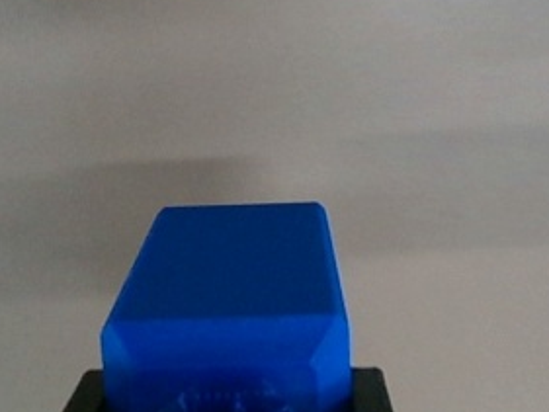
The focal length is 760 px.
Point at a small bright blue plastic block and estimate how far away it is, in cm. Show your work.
Pixel: (227, 346)
Opposite edges: (106, 384), (348, 372)
Apparent size = sqrt((348 - 106)**2 + (384 - 372)**2) = 242 px
True size ~ 4.6 cm
Distance from the camera = focal length * true size / apparent size = 760 * 4.6 / 242 = 14.4 cm
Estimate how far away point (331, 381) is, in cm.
14.3
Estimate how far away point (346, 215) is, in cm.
28.4
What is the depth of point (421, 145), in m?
0.28
